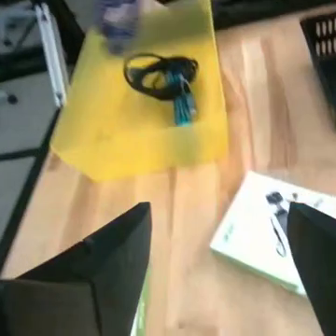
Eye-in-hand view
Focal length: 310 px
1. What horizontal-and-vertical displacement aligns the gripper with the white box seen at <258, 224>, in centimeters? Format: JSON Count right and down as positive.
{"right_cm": 4.3, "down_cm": 8.1}
